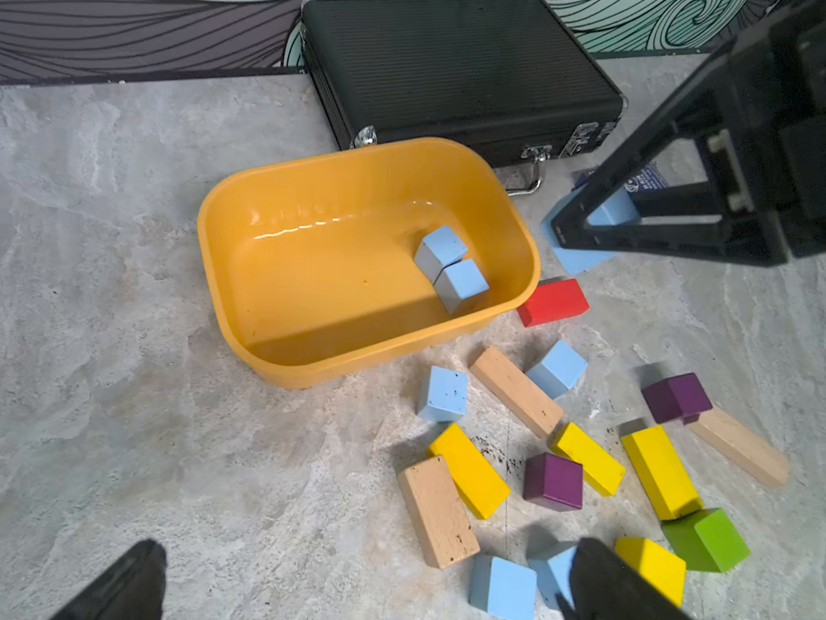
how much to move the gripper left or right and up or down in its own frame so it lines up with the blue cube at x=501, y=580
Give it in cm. Shift 8.3 cm to the right and 16.0 cm down.
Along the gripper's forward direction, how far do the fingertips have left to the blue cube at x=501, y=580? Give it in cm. Something like 9.5 cm.
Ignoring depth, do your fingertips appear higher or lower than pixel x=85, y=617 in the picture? In the picture, the fingertips appear higher than pixel x=85, y=617.
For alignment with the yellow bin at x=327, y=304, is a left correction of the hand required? Yes
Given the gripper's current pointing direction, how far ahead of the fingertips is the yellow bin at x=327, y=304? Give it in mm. About 252 mm.
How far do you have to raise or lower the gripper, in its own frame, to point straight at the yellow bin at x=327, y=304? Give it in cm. Shift 5.8 cm down.
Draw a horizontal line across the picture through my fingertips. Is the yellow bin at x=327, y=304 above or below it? The yellow bin at x=327, y=304 appears above the fingertips in the picture.
